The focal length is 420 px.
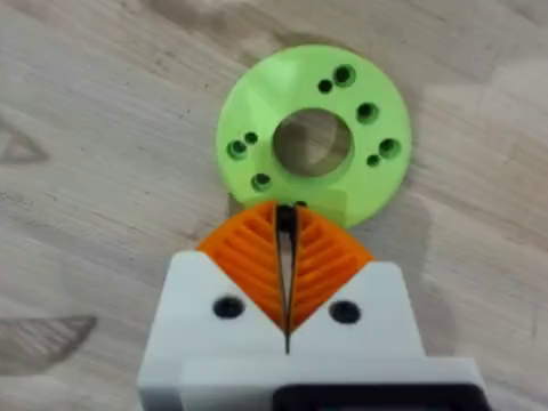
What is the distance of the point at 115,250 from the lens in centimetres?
24.0

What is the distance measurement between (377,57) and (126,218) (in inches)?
6.14

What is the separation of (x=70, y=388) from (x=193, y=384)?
8.71 inches

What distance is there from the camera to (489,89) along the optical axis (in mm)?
198

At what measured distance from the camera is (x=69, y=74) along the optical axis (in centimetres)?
20.5

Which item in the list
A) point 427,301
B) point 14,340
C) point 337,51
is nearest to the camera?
point 337,51

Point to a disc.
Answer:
[314, 136]

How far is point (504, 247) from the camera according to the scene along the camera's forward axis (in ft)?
0.745

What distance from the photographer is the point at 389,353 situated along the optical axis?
0.116 meters

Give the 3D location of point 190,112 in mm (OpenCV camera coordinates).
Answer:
(-42, -47, 209)

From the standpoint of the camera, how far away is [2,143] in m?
0.220

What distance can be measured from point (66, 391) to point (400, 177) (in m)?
0.255

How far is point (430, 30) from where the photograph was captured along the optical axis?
0.623 ft

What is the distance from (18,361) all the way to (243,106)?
0.227 metres

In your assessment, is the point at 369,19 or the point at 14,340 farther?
the point at 14,340

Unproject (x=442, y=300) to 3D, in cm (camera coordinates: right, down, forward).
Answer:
(9.7, 5.5, 24.1)

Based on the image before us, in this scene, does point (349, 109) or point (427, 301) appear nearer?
point (349, 109)

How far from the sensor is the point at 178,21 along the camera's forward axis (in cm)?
19.4
